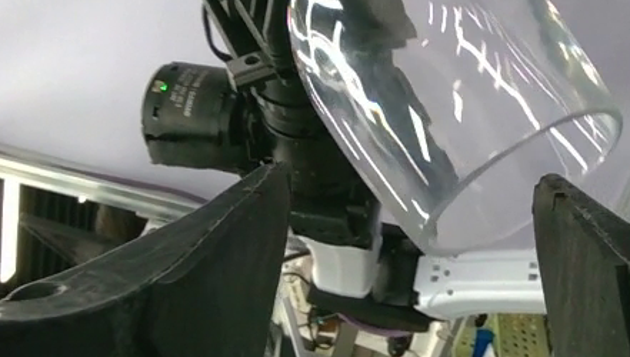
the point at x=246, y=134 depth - 13.6 in
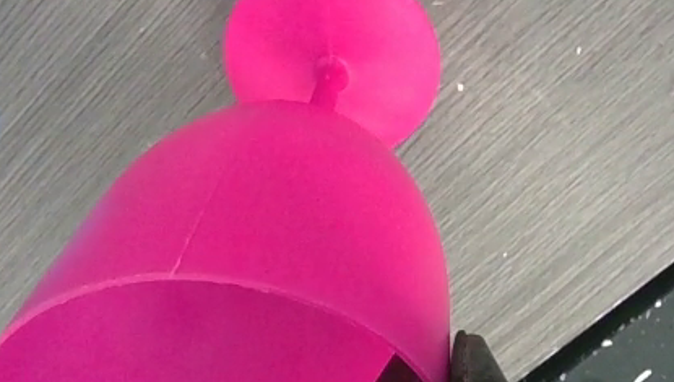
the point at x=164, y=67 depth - 11.4 in
